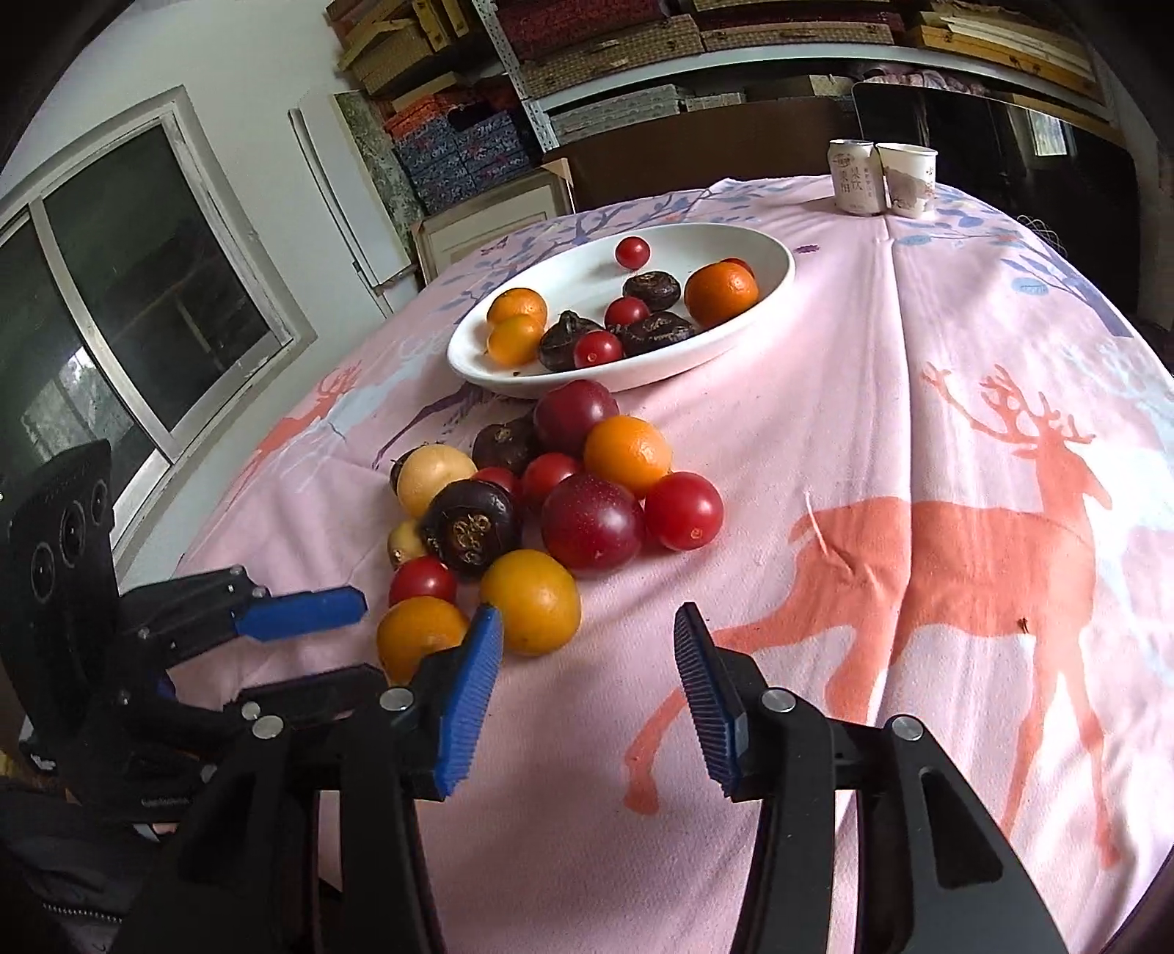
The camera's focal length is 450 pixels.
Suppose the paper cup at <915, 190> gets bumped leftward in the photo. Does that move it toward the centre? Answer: yes
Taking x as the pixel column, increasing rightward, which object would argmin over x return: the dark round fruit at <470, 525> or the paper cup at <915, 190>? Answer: the dark round fruit
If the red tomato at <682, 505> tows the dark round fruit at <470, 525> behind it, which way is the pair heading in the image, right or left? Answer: right
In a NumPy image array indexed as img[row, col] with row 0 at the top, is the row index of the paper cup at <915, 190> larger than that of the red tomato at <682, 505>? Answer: no
